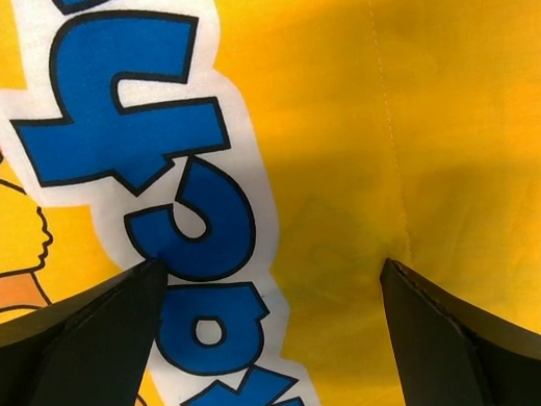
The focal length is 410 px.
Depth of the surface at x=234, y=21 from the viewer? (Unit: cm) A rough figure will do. Approx. 12 cm
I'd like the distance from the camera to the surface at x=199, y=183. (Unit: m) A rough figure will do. Approx. 0.14 m
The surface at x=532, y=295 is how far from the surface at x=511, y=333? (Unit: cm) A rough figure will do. Approx. 8 cm
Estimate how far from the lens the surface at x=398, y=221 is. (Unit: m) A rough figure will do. Approx. 0.14 m
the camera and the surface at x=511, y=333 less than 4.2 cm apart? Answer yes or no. No
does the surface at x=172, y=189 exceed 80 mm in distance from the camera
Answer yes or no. Yes
